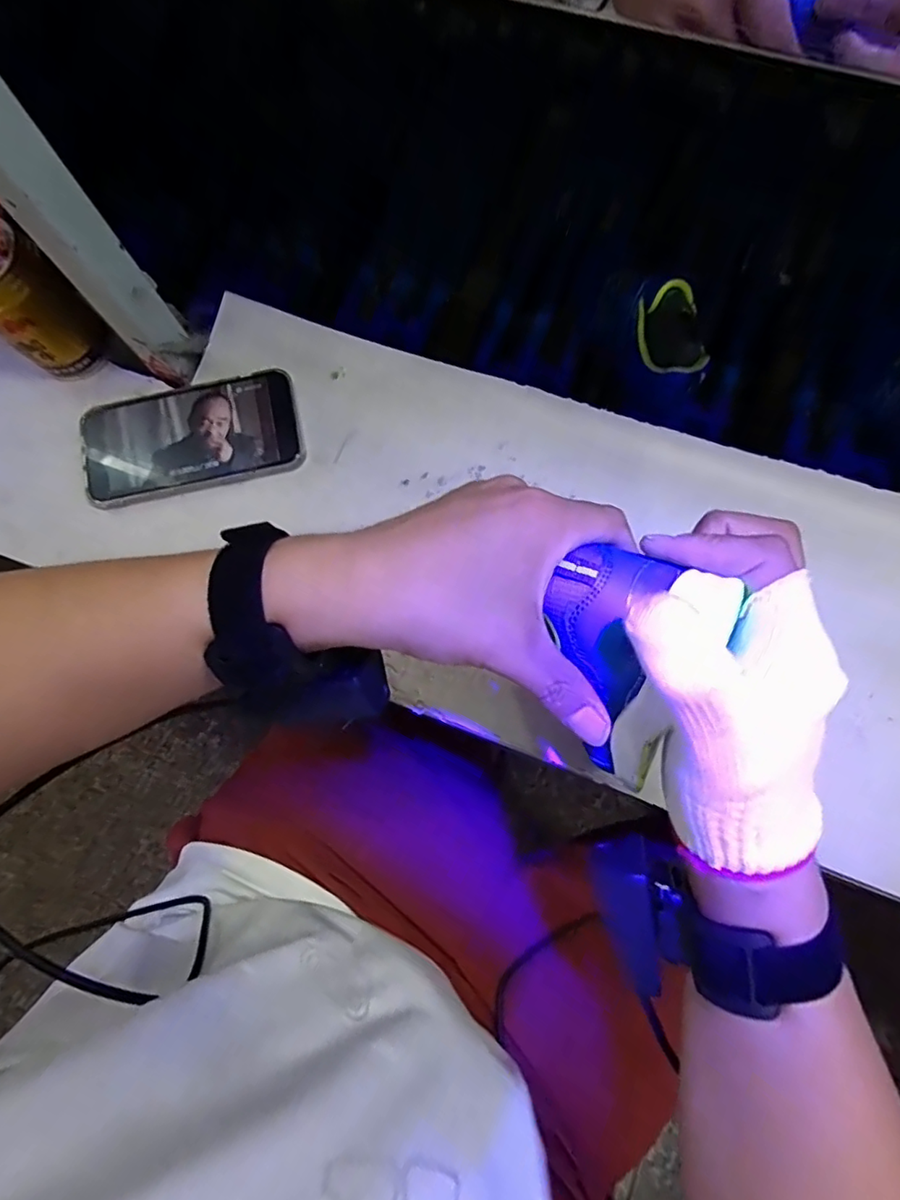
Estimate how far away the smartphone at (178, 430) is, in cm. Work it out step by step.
Opposite edges: (83, 461), (296, 416)
Actual size across the view ≈ 16.4 cm
Size in pixels = √((296 - 83)² + (461 - 416)²) = 218 px
Focal length ≈ 570 px
Distance from the camera = focal length · actual size / size in pixels = 570 · 16.4 / 218 = 42.9 cm
